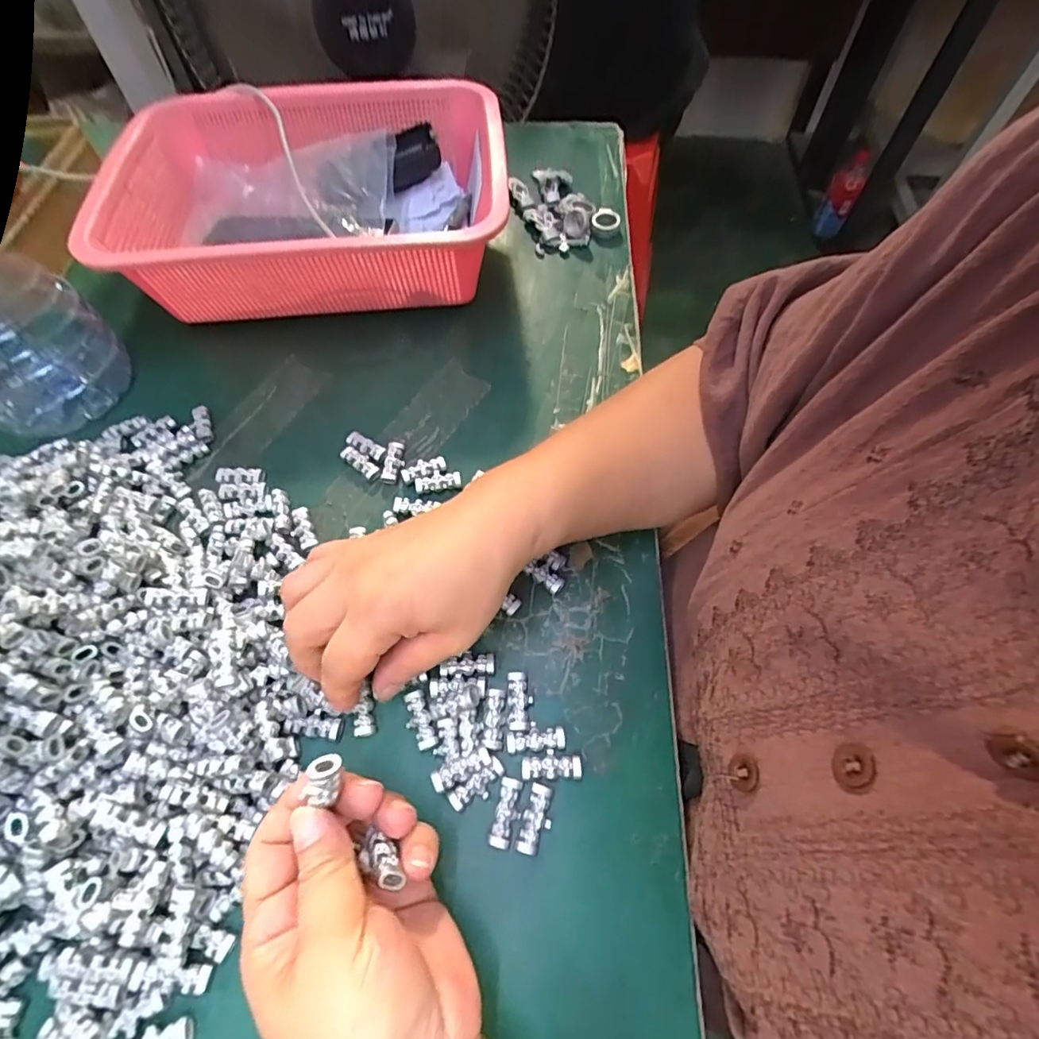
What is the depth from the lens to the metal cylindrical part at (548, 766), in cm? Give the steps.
Edge pixels: (521, 766), (582, 766)
Real span parallel to the image plane ≈ 3.1 cm
Span in the image = 582 − 521 = 61 px
Focal length ≈ 530 px
Distance from the camera = focal length × real span ÷ span in the image = 530 × 3.1 ÷ 61 = 26.9 cm
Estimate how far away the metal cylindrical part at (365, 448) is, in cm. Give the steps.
Edge pixels: (348, 435), (384, 457)
Real span parallel to the image plane ≈ 2.9 cm
Span in the image = √((384 − 348)² + (457 − 435)²) = 42 px
Distance from the camera = focal length × real span ÷ span in the image = 530 × 2.9 ÷ 42 = 36.6 cm
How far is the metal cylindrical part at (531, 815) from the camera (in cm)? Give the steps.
Edge pixels: (545, 784), (521, 854)
Real span parallel to the image plane ≈ 3.5 cm
Span in the image = √((545 − 521)² + (854 − 784)²) = 74 px
Distance from the camera = focal length × real span ÷ span in the image = 530 × 3.5 ÷ 74 = 25.1 cm
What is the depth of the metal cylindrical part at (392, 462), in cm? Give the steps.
Edge pixels: (398, 441), (388, 483)
Real span parallel to the image plane ≈ 3.0 cm
Span in the image = √((398 − 388)² + (483 − 441)²) = 43 px
Distance from the camera = focal length × real span ÷ span in the image = 530 × 3.0 ÷ 43 = 37.0 cm
